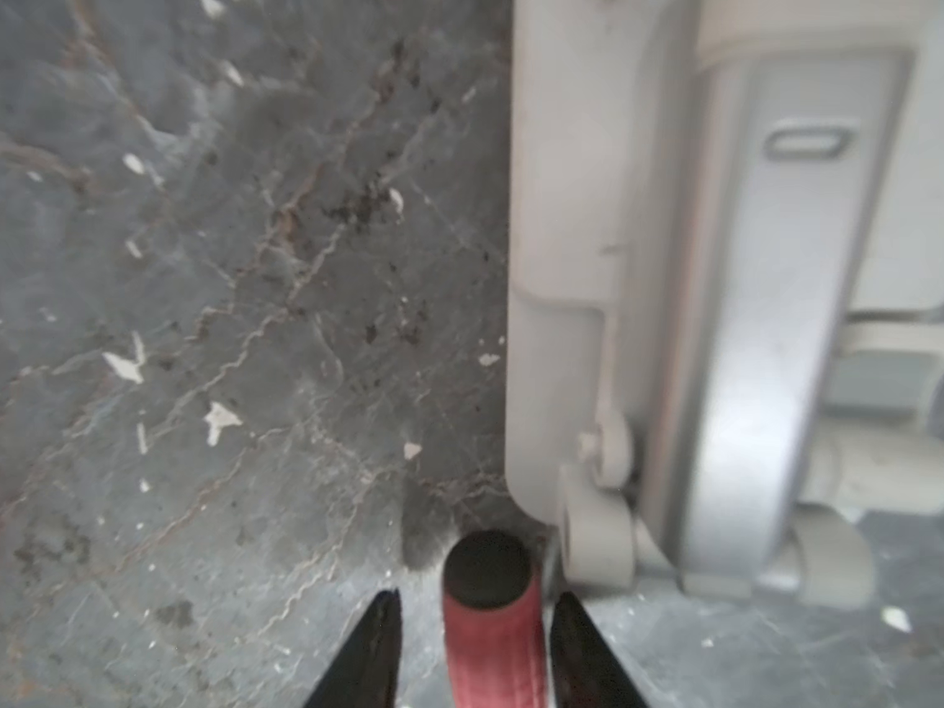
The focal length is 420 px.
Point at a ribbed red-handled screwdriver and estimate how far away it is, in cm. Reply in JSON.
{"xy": [491, 575], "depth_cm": 8.7}
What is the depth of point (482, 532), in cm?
9.7
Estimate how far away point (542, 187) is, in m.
0.062
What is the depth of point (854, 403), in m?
0.063
